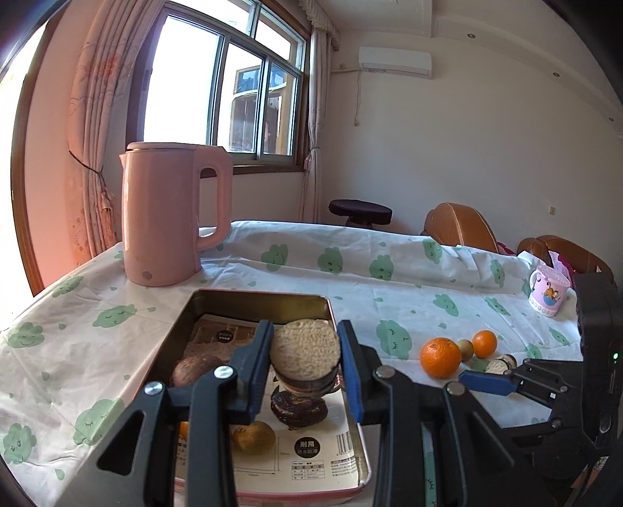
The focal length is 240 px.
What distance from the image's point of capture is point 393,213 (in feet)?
7.956

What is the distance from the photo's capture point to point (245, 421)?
2.60 inches

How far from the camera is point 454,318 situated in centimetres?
30.7

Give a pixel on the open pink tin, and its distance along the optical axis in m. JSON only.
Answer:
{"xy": [257, 298], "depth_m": 0.258}

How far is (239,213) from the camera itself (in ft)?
5.238

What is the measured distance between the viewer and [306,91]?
6.348ft

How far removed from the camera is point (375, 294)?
0.358m

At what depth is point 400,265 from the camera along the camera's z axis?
411mm

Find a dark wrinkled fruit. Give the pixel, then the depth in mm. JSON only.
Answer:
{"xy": [298, 410], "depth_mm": 148}

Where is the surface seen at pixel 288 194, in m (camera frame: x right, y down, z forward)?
(-0.151, -0.683, 2.165)

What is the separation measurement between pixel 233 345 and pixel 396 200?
98.86 inches

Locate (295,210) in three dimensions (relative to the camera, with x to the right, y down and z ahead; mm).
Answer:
(-95, -572, 2356)

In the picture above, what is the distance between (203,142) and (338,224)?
160.2 centimetres

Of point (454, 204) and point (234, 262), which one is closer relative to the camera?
point (234, 262)

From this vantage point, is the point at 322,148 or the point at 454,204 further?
the point at 322,148

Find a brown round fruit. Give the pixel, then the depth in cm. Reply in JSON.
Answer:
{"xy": [190, 369], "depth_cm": 14.7}

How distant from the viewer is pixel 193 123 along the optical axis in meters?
1.109

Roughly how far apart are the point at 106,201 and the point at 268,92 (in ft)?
5.305

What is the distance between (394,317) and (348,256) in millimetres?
151

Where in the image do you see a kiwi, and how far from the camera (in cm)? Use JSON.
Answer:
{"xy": [253, 436], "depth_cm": 12.8}

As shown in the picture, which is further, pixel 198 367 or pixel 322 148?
pixel 322 148
